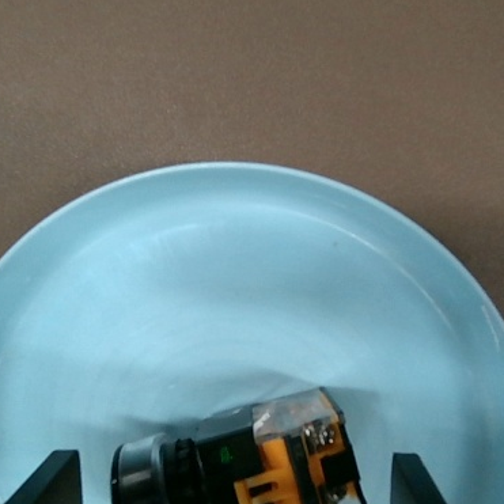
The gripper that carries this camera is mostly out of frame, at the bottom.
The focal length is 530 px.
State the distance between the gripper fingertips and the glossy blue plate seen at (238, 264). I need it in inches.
About 2.7 inches

